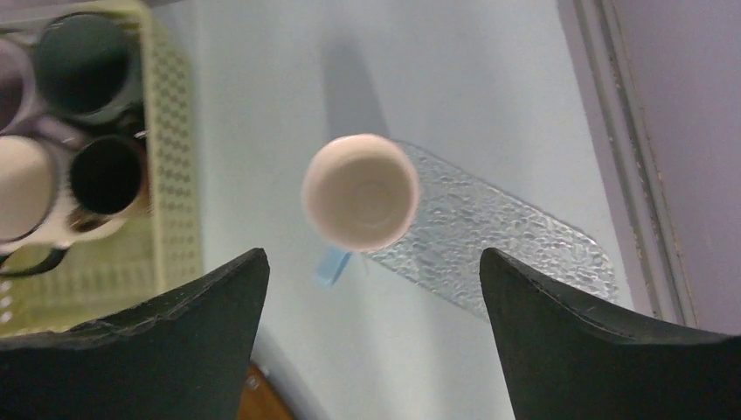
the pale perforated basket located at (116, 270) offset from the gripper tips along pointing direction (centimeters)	12
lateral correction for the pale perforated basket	left
